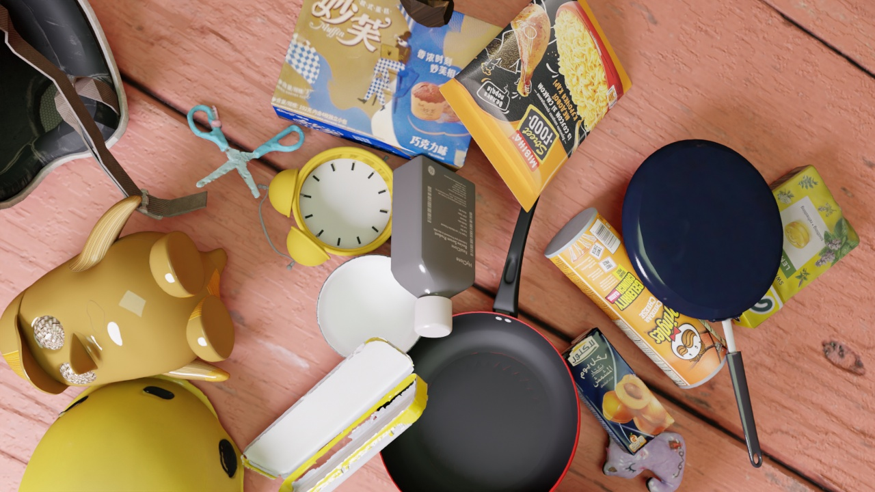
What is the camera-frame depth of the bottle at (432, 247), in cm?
63.1
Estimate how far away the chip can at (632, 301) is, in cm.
69.7
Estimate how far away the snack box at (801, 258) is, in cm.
73.7
